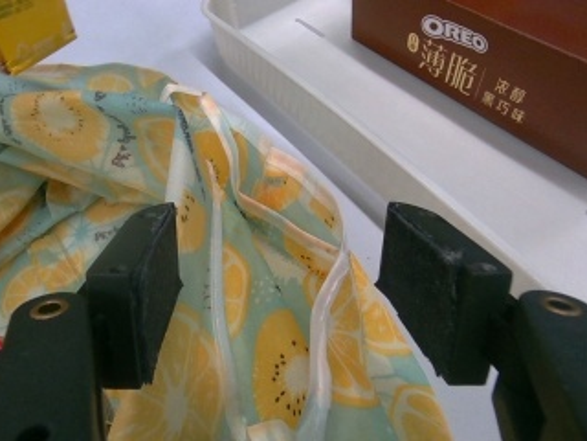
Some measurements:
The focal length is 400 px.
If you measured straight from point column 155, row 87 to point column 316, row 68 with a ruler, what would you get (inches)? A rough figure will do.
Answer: Somewhere around 4 inches.
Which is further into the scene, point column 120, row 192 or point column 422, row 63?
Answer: That would be point column 422, row 63.
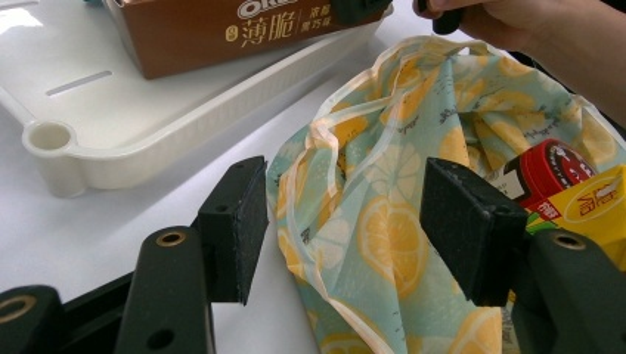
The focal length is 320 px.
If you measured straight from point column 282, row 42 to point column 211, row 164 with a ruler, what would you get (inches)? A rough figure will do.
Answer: Somewhere around 4 inches.
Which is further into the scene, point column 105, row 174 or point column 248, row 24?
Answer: That would be point column 248, row 24.
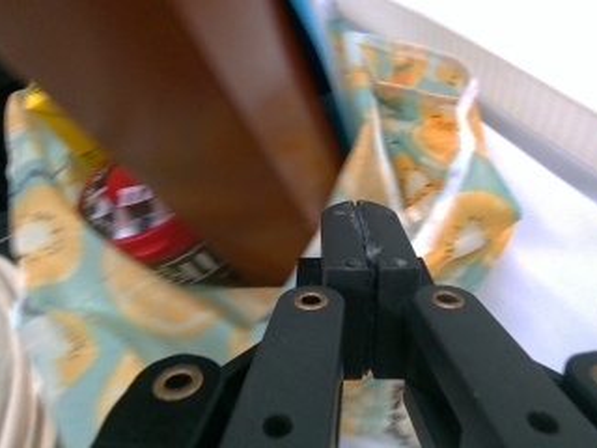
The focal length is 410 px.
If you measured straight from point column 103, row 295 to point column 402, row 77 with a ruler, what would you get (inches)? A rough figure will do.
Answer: Somewhere around 7 inches.
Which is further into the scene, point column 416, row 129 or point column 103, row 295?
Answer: That would be point column 416, row 129.
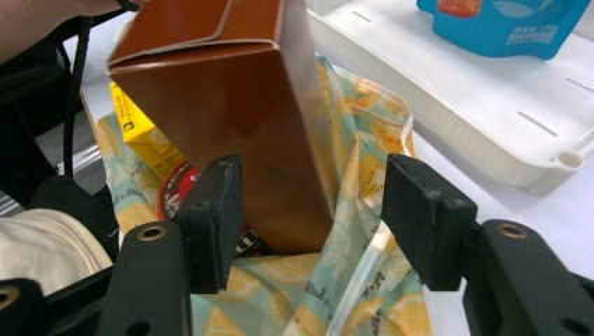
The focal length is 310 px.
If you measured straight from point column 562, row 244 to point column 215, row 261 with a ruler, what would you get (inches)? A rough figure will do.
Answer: Somewhere around 10 inches.
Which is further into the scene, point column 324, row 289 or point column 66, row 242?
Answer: That would be point column 66, row 242.
